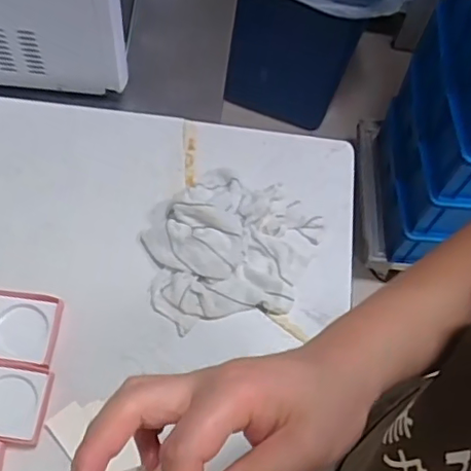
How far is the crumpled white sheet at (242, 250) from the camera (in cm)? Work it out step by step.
Opposite edges: (140, 241), (320, 241)
True span ≈ 22.5 cm
Span in the image = 320 - 140 = 180 px
Focal length ≈ 590 px
Depth = focal length × true span / span in the image = 590 × 22.5 / 180 = 73.8 cm
